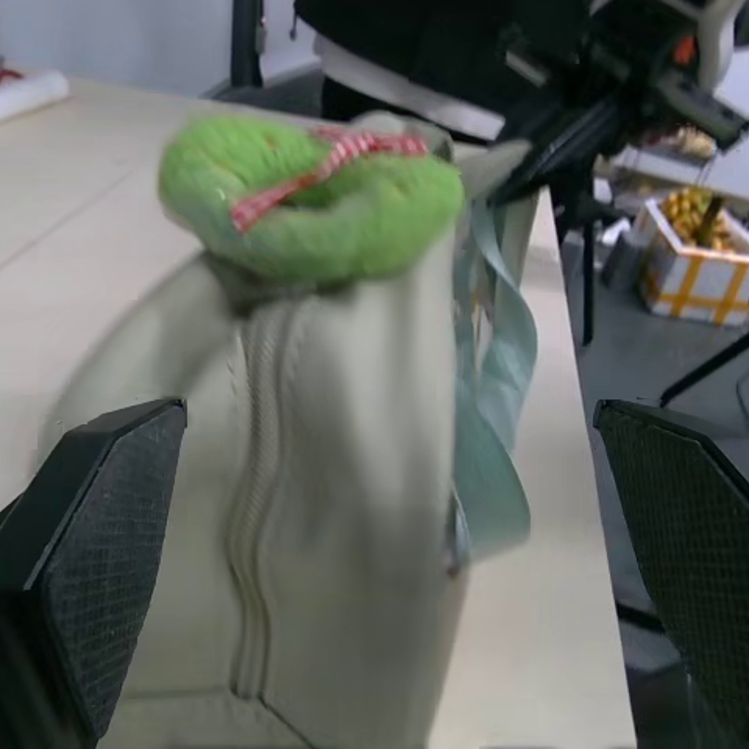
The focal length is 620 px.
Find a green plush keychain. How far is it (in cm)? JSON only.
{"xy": [325, 206], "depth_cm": 13.6}
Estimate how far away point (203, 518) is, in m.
0.132
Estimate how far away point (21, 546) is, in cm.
6.1
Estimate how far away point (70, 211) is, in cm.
47.1
